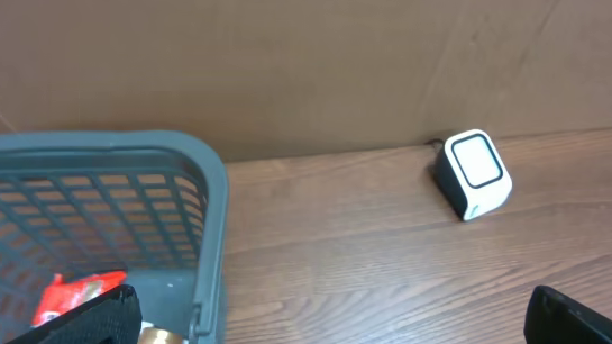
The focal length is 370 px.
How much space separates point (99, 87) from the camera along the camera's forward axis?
52.6 cm

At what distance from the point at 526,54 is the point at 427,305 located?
407 mm

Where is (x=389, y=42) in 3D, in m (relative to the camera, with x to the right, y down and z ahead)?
(0.116, -0.180, 0.501)

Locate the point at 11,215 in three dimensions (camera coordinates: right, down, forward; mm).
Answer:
(-303, 45, 391)

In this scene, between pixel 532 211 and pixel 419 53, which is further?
pixel 532 211

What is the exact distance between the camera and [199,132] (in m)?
0.618

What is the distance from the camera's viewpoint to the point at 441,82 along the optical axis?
0.570 meters

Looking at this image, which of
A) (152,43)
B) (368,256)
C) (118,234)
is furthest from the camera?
(368,256)

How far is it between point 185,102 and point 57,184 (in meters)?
0.243

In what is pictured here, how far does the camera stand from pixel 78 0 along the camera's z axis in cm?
42.5

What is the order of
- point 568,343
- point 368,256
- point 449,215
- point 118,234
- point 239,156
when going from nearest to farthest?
point 568,343 < point 118,234 < point 368,256 < point 449,215 < point 239,156

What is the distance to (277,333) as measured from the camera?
0.501m

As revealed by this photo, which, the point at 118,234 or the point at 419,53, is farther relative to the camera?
the point at 419,53

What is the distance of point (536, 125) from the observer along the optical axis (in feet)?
2.239

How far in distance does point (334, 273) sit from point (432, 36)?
371 mm

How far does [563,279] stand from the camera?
540 mm

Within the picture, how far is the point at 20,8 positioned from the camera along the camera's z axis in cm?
42.8

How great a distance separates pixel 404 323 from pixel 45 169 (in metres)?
0.465

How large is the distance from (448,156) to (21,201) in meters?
0.549

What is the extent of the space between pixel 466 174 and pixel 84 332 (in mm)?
572

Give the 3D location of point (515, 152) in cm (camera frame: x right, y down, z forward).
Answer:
(40.8, -3.8, 68.2)

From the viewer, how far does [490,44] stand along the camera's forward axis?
515 mm
